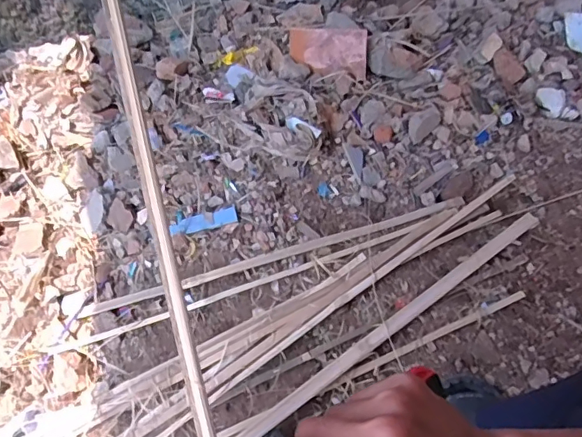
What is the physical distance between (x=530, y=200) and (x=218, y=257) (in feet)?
2.238

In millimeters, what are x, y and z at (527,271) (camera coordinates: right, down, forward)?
(475, 106, 1007)

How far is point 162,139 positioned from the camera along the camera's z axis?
120.0 cm

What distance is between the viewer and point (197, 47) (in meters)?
1.411

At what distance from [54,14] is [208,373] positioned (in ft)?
3.659

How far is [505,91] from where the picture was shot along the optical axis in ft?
4.030

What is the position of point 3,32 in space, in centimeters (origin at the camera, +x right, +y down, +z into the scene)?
(-80.8, -52.2, 141.0)

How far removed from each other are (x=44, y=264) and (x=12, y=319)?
133mm

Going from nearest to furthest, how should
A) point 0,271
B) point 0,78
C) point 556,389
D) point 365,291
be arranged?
point 556,389
point 365,291
point 0,271
point 0,78

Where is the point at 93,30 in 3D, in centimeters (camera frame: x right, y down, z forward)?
(-58.2, -55.5, 148.4)

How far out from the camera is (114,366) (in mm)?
945

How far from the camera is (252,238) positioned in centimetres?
108.9

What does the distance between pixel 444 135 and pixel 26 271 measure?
991 millimetres

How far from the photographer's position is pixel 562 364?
89.6cm

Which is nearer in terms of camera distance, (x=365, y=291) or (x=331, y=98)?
(x=365, y=291)

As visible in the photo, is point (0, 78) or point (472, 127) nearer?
point (472, 127)

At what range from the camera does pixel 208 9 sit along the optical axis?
146.3 cm

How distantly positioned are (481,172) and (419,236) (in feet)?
0.774

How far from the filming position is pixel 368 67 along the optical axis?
4.237 feet

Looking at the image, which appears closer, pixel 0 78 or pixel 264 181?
pixel 264 181

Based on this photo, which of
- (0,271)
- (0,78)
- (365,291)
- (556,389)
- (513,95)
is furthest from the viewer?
(0,78)

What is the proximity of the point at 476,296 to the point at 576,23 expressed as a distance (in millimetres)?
855

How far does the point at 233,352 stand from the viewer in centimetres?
94.4
